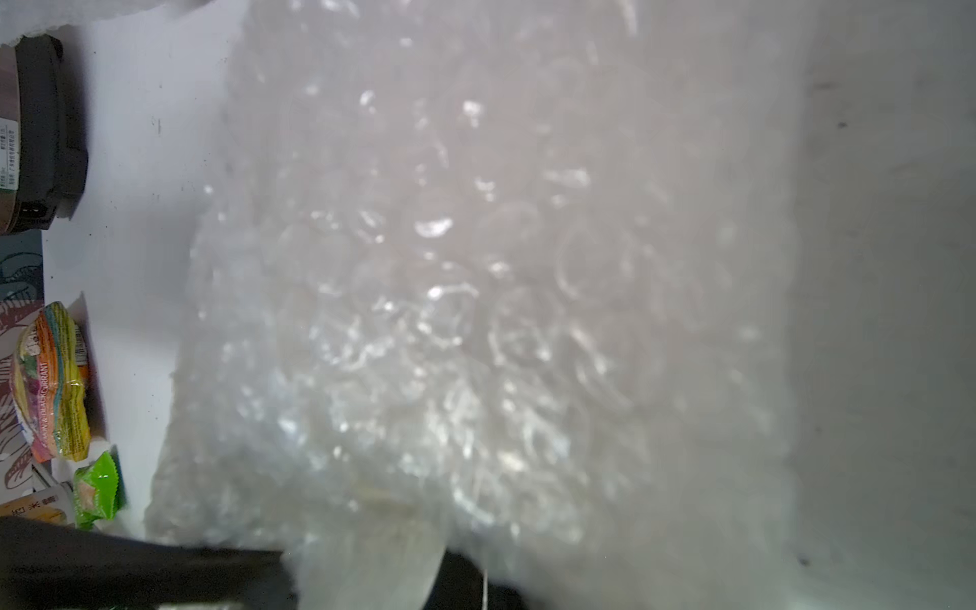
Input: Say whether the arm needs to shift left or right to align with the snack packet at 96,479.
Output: Left.
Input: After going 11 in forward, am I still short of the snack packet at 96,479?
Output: No.
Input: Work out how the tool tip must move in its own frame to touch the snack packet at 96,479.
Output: 13.2 in to the left, 6.7 in down, 5.3 in forward.
